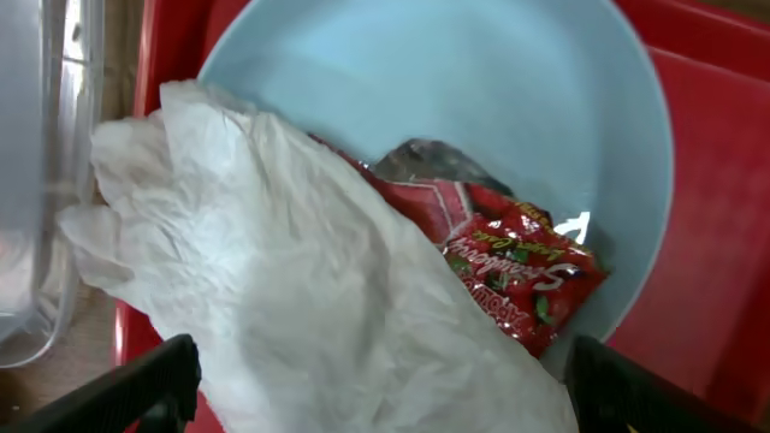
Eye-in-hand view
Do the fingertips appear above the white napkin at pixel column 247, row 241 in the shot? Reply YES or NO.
NO.
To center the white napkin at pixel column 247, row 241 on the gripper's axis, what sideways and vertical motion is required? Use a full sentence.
Getting the TCP in line with the white napkin takes 4.4 centimetres to the left and 0.9 centimetres up.
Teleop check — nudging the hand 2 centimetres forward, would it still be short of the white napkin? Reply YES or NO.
YES.
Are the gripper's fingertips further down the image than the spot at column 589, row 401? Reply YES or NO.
NO.
